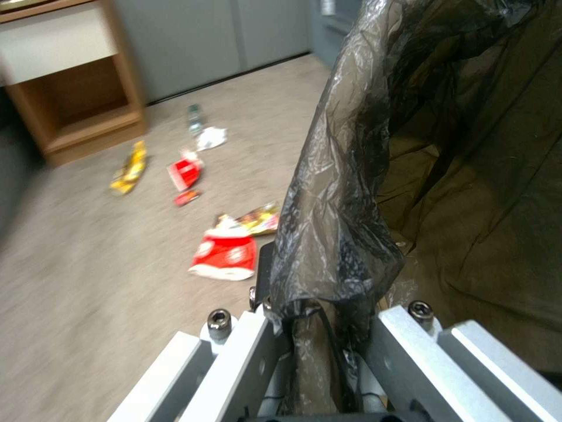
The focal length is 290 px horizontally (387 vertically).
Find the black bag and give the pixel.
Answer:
[339,223]

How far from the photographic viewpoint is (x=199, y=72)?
1414 mm

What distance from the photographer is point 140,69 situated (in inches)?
50.80

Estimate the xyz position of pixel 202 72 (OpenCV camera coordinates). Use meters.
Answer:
(-0.381, -0.530, 1.420)

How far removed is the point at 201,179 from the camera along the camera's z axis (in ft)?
2.984

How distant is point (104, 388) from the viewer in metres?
0.514

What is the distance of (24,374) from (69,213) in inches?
15.42

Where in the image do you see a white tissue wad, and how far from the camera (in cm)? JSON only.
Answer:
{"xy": [211, 139], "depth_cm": 105.8}

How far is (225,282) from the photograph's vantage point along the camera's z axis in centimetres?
65.3

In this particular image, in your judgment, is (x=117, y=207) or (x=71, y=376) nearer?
(x=71, y=376)

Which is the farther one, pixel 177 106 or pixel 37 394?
pixel 177 106

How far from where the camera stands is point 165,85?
1366 millimetres

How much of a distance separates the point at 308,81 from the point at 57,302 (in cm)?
110.1

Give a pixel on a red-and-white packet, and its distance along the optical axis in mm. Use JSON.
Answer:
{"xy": [225, 257], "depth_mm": 696}

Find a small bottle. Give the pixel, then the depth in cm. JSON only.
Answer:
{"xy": [194, 118], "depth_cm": 115.0}

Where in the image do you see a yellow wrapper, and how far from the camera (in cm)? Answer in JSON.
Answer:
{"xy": [130, 170], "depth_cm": 93.8}

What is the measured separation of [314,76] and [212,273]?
93.7 cm

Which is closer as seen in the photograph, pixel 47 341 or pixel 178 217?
pixel 47 341

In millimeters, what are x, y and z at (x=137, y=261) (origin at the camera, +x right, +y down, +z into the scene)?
(-346, 83, 699)

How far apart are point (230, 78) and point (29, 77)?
793 millimetres

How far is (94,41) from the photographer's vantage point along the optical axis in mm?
1047

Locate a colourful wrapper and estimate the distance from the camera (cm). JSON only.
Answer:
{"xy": [260, 219], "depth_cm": 77.3}

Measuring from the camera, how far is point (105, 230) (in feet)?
2.533
